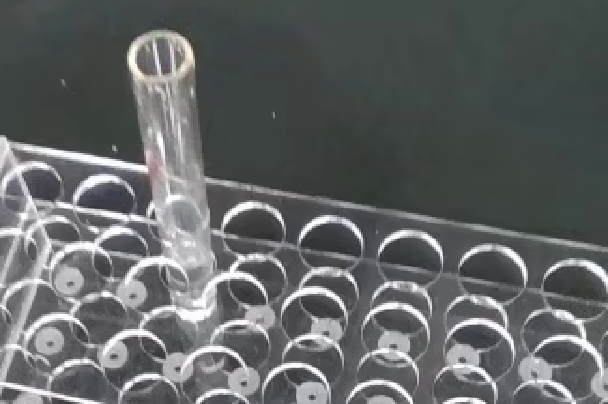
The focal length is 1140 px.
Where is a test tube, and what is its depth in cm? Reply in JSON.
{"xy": [161, 58], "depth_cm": 28.0}
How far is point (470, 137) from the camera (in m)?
0.433
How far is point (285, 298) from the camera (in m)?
0.393
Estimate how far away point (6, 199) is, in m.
0.358
